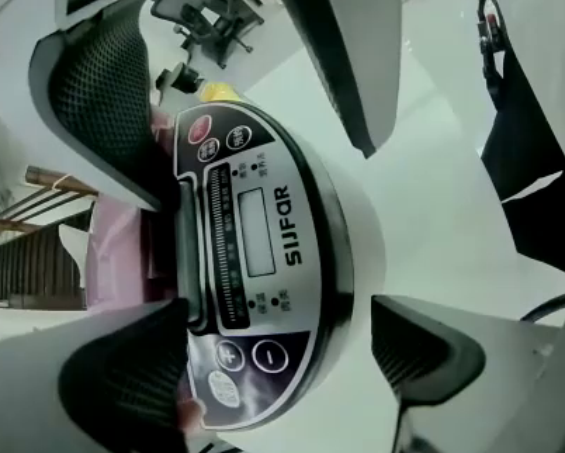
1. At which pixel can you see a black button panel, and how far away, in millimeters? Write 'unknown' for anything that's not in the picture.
<249, 374>, 90 millimeters
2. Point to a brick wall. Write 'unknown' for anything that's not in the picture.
unknown
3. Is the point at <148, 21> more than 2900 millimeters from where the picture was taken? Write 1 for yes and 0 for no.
0
